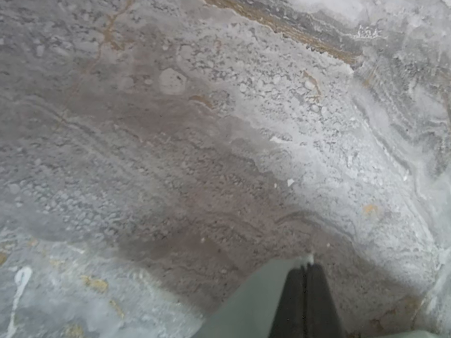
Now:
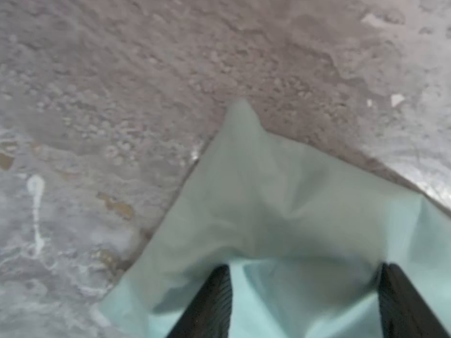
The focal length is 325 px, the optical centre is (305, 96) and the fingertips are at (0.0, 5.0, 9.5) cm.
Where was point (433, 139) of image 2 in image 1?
[311, 203]
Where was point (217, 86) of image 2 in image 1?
[183, 183]
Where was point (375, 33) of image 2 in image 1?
[277, 146]
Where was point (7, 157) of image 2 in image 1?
[4, 254]
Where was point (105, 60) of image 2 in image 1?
[107, 172]
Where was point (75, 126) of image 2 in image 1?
[72, 221]
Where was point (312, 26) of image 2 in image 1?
[243, 144]
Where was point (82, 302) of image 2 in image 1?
out of view
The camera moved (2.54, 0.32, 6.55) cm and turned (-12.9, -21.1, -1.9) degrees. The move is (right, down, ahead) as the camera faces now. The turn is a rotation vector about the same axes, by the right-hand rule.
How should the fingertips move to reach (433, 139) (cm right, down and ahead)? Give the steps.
Same point in image 1: (311, 203)
Lens distortion: small
Corrected for the turn = (311, 203) rotated by (12.9, 21.1, 1.9) degrees = (432, 133)
Shift in y = 133 - 139 = -6 px, too small to triangulate
Estimated depth: about 9.4 cm
Right of the camera = (x - centre x) * depth / focal length = (433 - 305) * 9.4 / 325 = 3.7 cm
Down from the camera = (y - centre y) * depth / focal length = (139 - 96) * 9.4 / 325 = 1.2 cm
From the fingertips = (right, down, depth) - fingertips = (3.7, 1.2, 9.4) - (0.0, 5.0, 9.5) = (3.7, -3.8, -0.1) cm
Is that point where the fingertips would close? no
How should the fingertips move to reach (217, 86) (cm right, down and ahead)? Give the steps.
Same point in image 1: (183, 183)
Lens distortion: small
Corrected for the turn = (183, 183) rotated by (12.9, 21.1, 1.9) degrees = (309, 102)
Shift in x = 309 - 217 = 92 px
Pixels from centre = 309 - 305 = 4 px
Depth = (focal length * move right - pixels from centre * move ahead) / shift = (325 * 2.54 - 4 * 6.55) / 92 = (825.5 - 26.2) / 92 = 799.3 / 92 = 8.7 cm
Right of the camera = (x - centre x) * depth / focal length = (217 - 305) * 8.7 / 325 = -2.4 cm
Down from the camera = (y - centre y) * depth / focal length = (86 - 96) * 8.7 / 325 = -0.3 cm
From the fingertips = (right, down, depth) - fingertips = (-2.4, -0.3, 8.7) - (0.0, 5.0, 9.5) = (-2.4, -5.3, -0.8) cm
Is that point where the fingertips would close? no
